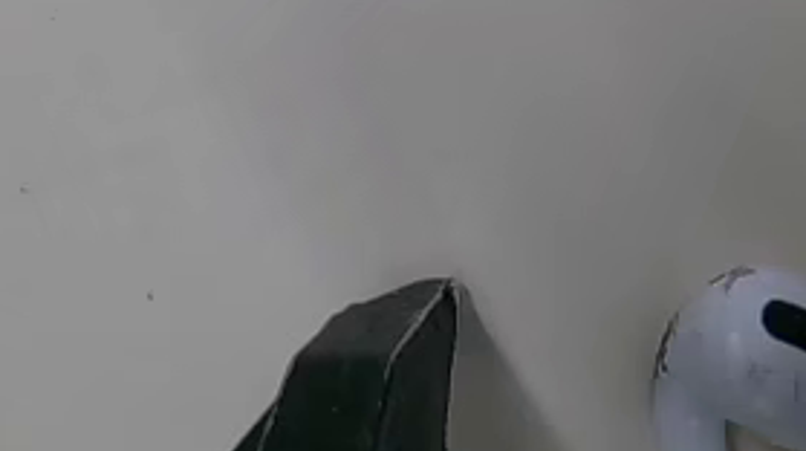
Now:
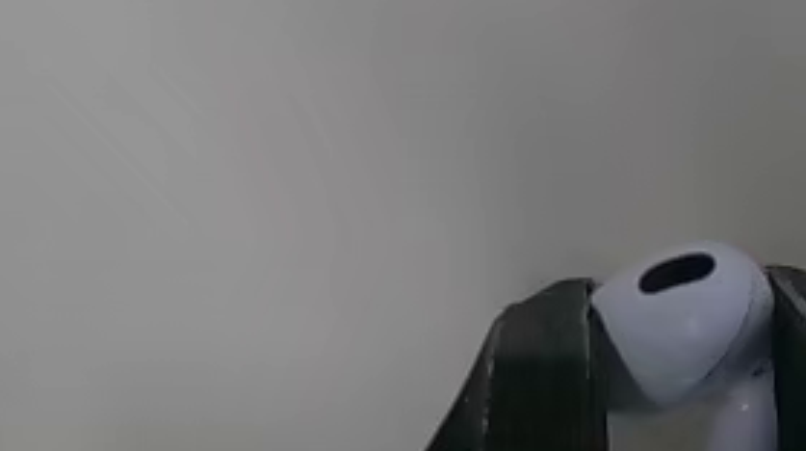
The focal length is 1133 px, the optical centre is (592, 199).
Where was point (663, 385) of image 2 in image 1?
moved
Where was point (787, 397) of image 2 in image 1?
on the gripper
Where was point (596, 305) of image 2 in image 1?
on the gripper
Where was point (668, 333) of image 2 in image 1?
moved
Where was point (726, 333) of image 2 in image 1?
moved
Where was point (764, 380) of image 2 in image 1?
on the gripper
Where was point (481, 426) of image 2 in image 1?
on the gripper
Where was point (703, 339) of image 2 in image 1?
moved
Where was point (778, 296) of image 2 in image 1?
on the gripper
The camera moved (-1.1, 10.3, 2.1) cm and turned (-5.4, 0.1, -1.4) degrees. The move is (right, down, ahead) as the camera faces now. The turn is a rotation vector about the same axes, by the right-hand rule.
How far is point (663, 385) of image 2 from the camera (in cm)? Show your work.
Match in image 1: it moved, so can't triangulate
Estimated depth ≈ 8.9 cm
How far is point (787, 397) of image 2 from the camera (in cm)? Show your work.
Match in image 1: it moves with the camera, so can't triangulate
Estimated depth ≈ 8.6 cm
